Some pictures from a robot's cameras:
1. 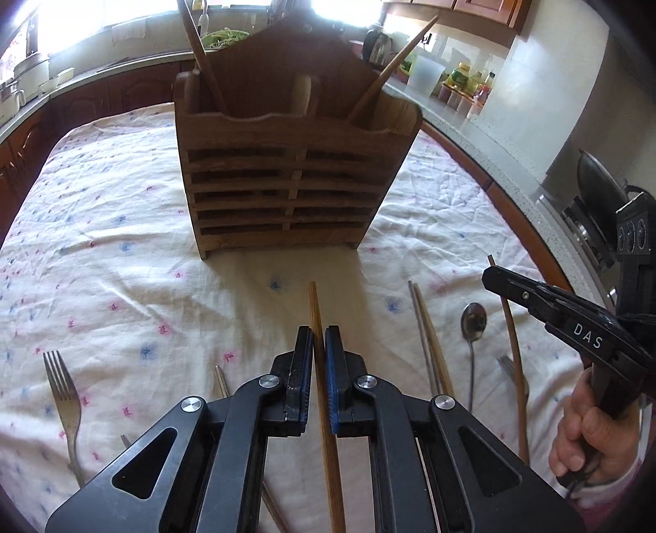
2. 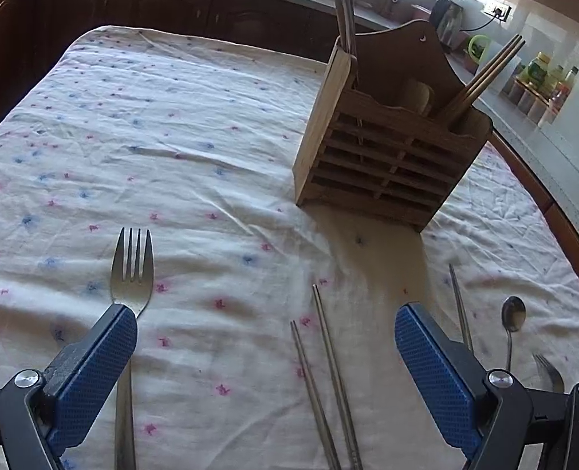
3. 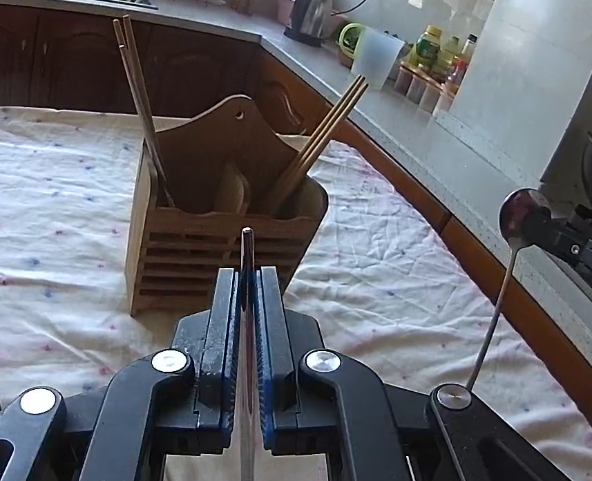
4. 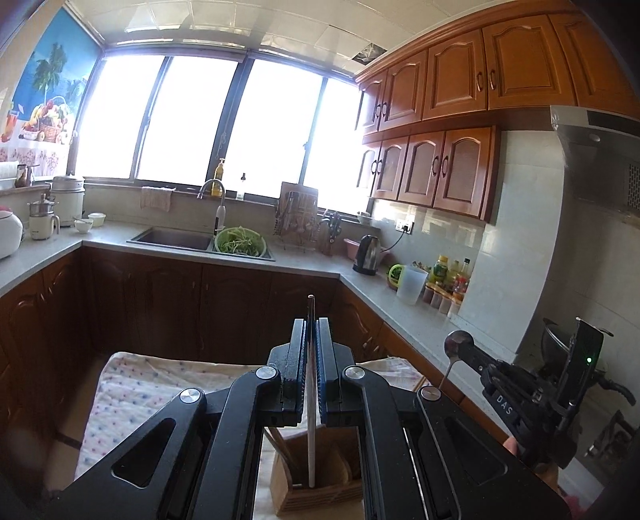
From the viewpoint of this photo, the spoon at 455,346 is 21.8 cm away.
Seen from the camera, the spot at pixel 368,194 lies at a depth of 163.0 cm.
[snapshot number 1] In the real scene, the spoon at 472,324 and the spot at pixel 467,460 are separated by 19.2 cm, point to point.
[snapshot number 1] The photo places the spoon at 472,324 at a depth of 19.6 cm.
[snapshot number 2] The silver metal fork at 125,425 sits 14.8 cm from the camera.
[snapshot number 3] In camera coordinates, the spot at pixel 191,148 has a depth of 32.8 cm.
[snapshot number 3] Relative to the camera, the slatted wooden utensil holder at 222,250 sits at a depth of 33.3 cm.
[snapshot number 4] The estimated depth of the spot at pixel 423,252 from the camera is 144.7 cm.
